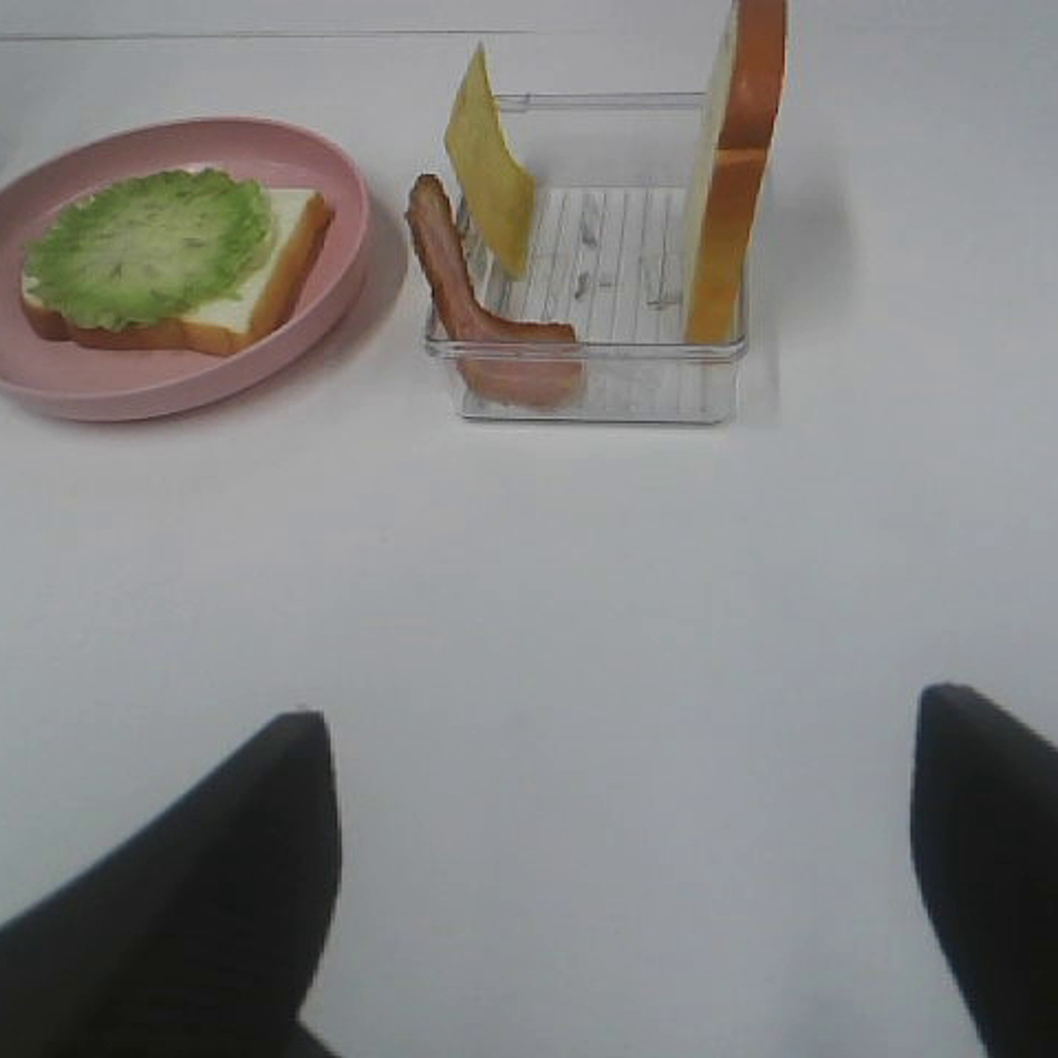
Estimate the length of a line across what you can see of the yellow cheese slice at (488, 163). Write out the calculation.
Actual size ≈ 8.8 cm
Edges: (460, 88), (526, 261)
Apparent size = √((526 − 460)² + (261 − 88)²) = 185 px
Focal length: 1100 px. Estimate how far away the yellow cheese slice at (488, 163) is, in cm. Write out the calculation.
Distance from the camera = focal length × actual size ÷ apparent size = 1100 × 8.8 ÷ 185 = 52.3 cm
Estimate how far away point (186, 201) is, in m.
0.549
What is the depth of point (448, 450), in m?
0.472
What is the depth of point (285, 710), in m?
0.395
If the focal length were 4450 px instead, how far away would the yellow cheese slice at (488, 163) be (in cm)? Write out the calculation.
Distance from the camera = focal length × actual size ÷ apparent size = 4450 × 8.8 ÷ 185 = 211.7 cm
